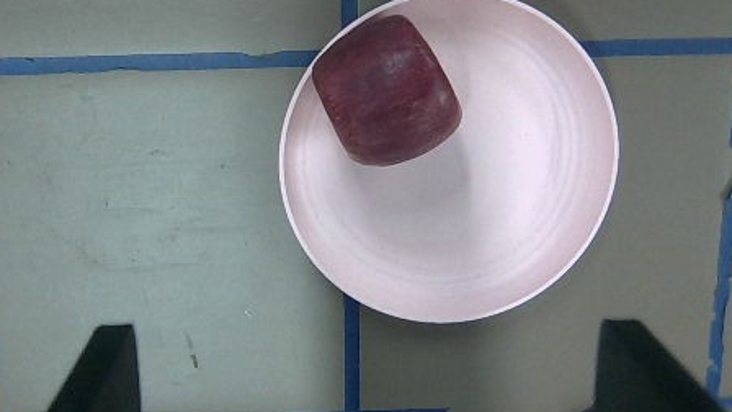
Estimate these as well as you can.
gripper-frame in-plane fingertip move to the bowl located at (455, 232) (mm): right: 71; down: 73
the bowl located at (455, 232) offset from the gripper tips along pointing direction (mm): 306
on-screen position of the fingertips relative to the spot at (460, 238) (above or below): below
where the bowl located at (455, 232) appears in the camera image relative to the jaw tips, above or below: above
